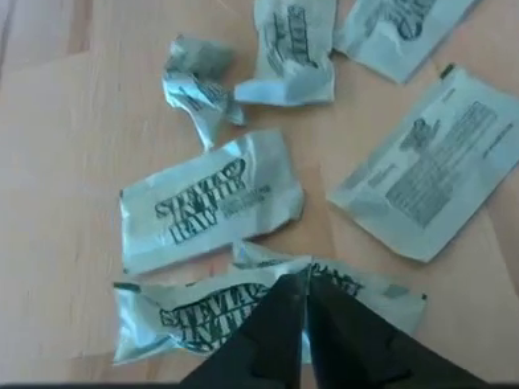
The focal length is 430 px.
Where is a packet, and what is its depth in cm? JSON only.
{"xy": [413, 193], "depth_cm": 12.4}
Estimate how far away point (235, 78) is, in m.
0.16
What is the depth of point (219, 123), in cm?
14.2
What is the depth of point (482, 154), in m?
0.12
